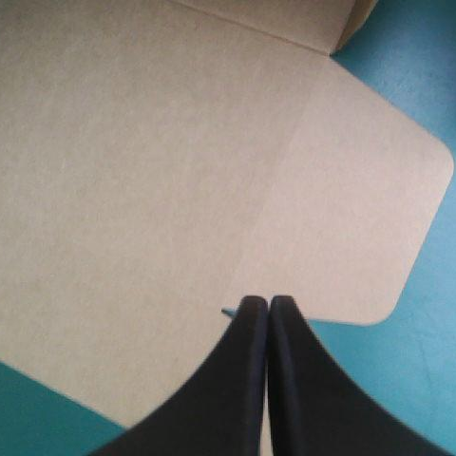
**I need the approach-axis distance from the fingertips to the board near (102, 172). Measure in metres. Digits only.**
0.205

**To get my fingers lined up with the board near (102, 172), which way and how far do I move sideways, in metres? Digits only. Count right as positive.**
-0.111

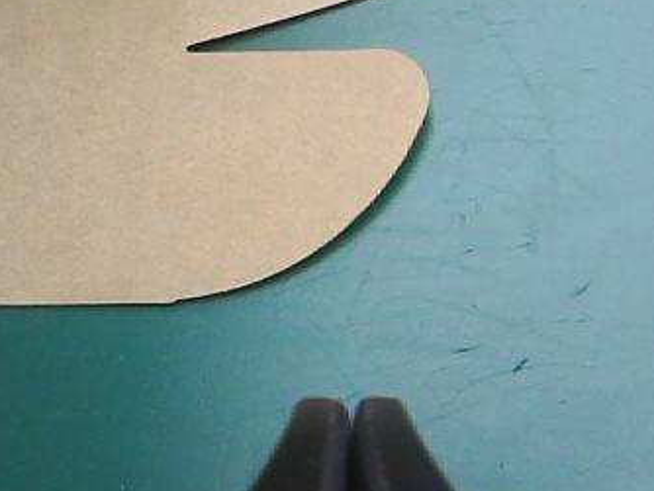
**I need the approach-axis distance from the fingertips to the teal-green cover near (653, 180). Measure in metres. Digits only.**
0.209

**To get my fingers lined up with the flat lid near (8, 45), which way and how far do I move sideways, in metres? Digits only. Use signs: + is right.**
-0.131

